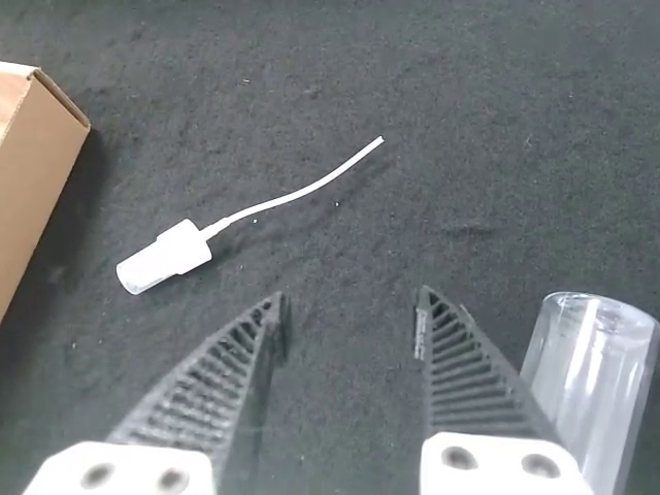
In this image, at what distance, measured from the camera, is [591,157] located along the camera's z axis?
254mm

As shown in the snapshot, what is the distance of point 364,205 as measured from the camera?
258 millimetres

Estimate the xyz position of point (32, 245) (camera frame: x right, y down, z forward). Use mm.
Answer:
(-167, 2, 270)

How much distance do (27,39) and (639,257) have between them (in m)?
0.413

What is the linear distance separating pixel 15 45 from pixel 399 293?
324mm

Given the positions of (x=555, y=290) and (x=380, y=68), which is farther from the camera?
(x=380, y=68)

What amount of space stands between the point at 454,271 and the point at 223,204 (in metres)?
0.133

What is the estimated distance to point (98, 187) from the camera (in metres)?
0.283

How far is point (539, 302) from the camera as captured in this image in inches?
9.05

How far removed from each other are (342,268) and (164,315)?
0.098 meters

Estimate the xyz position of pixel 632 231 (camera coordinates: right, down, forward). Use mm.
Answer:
(157, -6, 238)

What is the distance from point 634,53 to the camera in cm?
27.5

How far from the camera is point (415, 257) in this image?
0.244m

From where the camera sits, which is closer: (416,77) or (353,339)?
(353,339)

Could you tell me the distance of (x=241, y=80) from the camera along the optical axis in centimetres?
30.0

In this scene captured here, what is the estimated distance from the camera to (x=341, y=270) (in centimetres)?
24.7
